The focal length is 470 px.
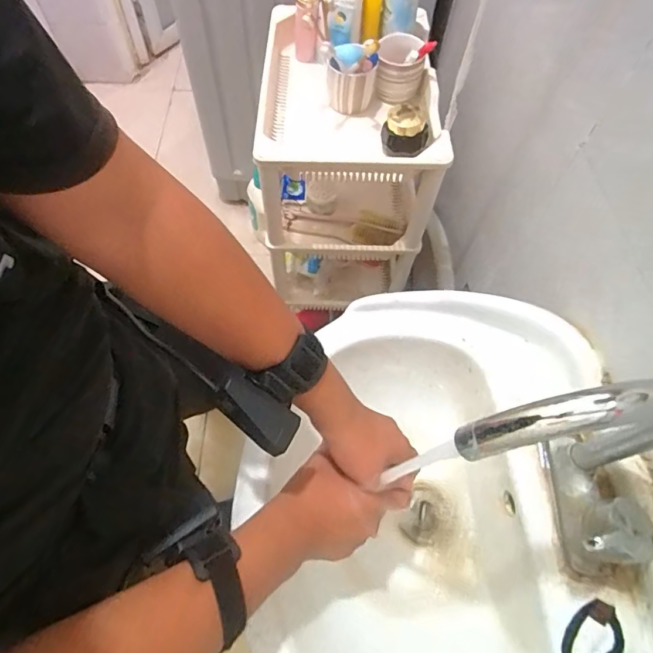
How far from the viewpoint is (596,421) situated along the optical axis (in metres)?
0.295

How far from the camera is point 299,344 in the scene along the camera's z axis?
384 mm

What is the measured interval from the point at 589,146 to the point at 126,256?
20.37 inches

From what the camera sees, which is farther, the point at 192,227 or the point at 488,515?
the point at 488,515

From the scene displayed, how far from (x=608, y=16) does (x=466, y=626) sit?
985 millimetres

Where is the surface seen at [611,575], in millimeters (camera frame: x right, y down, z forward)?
(261, 222, 492)

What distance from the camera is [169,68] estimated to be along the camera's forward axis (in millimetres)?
1732

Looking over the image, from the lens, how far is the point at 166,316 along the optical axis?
1.127 ft

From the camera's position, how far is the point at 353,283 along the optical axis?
1.073 metres

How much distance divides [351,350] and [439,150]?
31.2 cm

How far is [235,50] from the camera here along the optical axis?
3.328 ft

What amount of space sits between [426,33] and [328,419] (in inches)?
28.30

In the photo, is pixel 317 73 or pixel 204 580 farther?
pixel 317 73

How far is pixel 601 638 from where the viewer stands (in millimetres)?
475

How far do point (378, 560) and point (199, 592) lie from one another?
1.033 ft

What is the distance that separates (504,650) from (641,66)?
0.591 meters

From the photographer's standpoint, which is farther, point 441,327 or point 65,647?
point 441,327

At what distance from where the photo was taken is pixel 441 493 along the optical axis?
0.638 metres

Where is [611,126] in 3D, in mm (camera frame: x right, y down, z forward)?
(303, -217, 486)

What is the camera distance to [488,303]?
575 millimetres

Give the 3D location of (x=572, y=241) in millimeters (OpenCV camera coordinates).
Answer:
(303, -111, 586)

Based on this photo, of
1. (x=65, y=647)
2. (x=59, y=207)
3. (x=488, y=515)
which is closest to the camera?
(x=59, y=207)

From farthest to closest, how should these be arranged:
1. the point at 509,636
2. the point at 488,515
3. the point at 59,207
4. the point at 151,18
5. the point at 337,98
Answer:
the point at 151,18, the point at 337,98, the point at 488,515, the point at 509,636, the point at 59,207
